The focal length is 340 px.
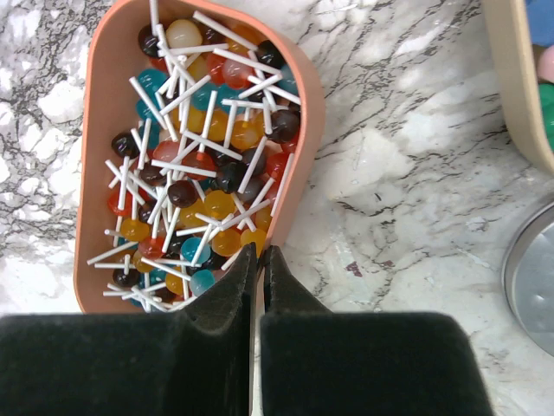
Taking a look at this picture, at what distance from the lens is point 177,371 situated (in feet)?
0.12

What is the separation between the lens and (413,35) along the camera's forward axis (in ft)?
0.46

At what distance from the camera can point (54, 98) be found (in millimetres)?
212

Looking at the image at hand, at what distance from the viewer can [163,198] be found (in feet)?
0.57

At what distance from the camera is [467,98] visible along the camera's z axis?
0.14 meters

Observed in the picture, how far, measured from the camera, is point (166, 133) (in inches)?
6.74

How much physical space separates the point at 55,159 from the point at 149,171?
10.5cm

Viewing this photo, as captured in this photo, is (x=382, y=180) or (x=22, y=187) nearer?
(x=382, y=180)

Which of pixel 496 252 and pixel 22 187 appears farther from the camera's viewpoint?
pixel 22 187

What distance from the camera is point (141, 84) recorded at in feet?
0.53

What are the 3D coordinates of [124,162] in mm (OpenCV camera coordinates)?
(-80, -25, 173)

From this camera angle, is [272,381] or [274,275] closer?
[272,381]

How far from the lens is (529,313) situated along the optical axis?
0.481 ft

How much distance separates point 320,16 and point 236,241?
110 millimetres

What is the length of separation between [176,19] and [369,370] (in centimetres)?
16.5

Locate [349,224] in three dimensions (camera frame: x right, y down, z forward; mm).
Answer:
(35, 7, 173)

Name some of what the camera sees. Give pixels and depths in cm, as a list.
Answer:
- tray (104, 130): 16.6 cm

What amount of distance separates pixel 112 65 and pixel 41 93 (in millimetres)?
98
